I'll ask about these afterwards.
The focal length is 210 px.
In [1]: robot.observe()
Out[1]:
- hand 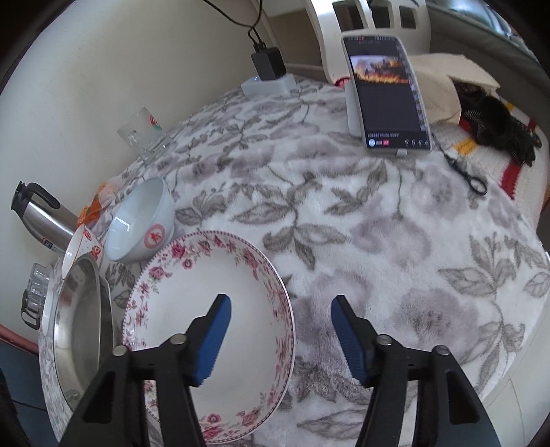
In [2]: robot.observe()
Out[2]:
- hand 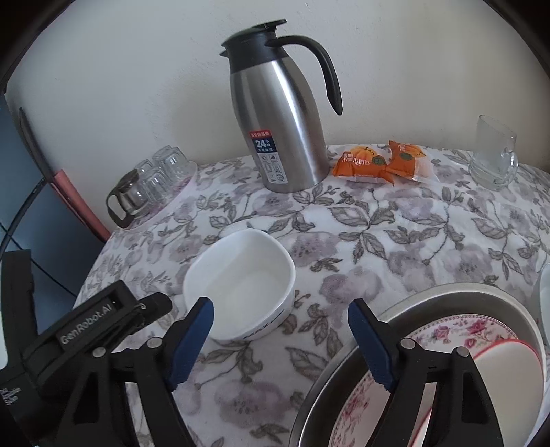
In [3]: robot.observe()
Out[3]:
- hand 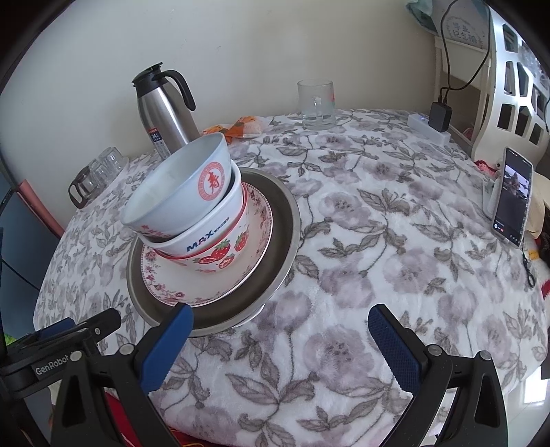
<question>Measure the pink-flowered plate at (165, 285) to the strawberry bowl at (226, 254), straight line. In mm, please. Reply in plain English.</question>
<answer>The distance separating the pink-flowered plate at (165, 285) and the strawberry bowl at (226, 254) is roughly 100 mm.</answer>
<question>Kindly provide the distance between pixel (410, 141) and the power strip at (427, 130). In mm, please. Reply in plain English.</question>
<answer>Pixel (410, 141) and the power strip at (427, 130) are 74 mm apart.</answer>
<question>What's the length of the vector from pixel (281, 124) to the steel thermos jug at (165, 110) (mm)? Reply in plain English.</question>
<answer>The distance from pixel (281, 124) to the steel thermos jug at (165, 110) is 296 mm.</answer>
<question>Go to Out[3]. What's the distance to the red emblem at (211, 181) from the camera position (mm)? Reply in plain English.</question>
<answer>The red emblem at (211, 181) sits 135 mm from the camera.</answer>
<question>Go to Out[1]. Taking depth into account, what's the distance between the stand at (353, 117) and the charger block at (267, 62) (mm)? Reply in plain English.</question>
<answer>As the crow flies, the stand at (353, 117) to the charger block at (267, 62) is 234 mm.</answer>
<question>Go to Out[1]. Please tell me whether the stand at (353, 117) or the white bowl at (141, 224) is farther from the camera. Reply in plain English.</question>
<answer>Between the stand at (353, 117) and the white bowl at (141, 224), the one lying at greater depth is the white bowl.</answer>
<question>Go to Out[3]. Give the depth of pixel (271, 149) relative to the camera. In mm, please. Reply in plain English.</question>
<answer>From the lens, pixel (271, 149) is about 401 mm away.</answer>
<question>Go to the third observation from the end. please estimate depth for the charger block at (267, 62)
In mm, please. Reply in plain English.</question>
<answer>The camera sees the charger block at (267, 62) at a depth of 277 mm.</answer>
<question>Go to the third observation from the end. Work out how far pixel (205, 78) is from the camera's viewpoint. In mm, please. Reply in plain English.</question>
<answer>In camera coordinates, pixel (205, 78) has a depth of 414 mm.</answer>
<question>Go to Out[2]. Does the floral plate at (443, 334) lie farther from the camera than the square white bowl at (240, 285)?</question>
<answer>No</answer>
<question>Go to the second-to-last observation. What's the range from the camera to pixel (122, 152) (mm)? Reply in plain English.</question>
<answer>From where the picture was taken, pixel (122, 152) is about 573 mm away.</answer>
